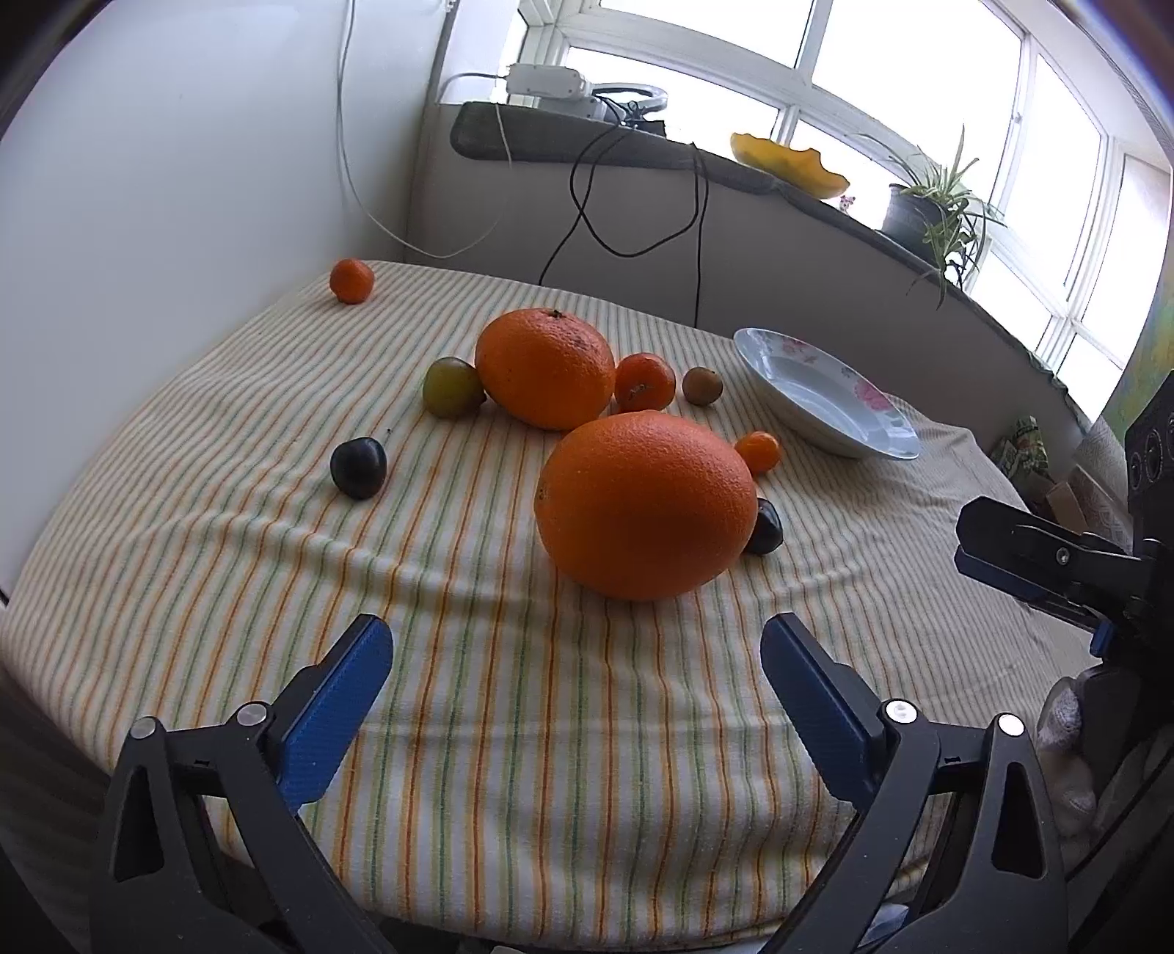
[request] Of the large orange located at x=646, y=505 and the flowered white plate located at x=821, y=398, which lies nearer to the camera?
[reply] The large orange
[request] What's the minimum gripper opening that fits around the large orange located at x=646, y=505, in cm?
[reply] ~7.1 cm
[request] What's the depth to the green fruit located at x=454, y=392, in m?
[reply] ~0.212 m
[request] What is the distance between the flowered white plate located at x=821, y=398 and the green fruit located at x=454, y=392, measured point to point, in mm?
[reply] ~307 mm
